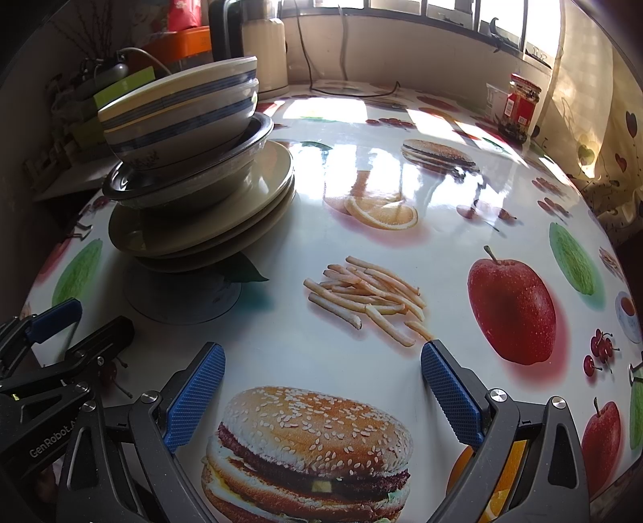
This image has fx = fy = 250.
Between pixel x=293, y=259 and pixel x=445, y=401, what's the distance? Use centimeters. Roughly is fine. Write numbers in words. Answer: Eleven centimetres
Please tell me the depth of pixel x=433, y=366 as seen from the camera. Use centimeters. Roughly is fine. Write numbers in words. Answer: Nine centimetres
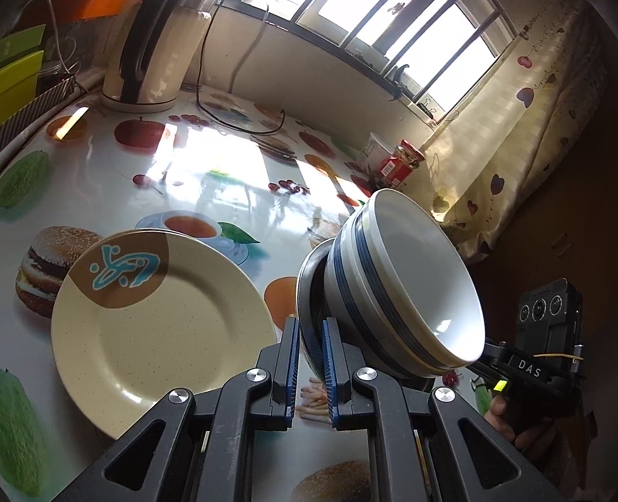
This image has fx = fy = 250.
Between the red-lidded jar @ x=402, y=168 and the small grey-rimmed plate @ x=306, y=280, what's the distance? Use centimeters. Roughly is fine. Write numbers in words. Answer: Forty-five centimetres
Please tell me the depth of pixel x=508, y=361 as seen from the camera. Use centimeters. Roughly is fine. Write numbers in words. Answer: Thirteen centimetres
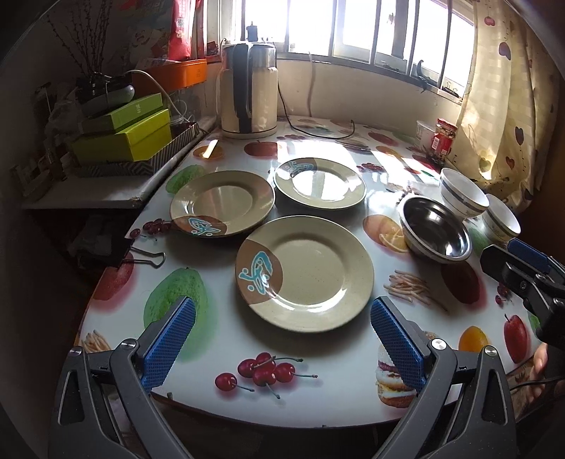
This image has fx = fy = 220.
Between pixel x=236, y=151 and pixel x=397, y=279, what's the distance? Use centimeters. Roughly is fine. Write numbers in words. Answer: Thirty-eight centimetres
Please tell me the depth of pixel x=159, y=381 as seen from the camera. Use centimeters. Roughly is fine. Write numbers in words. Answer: Six centimetres
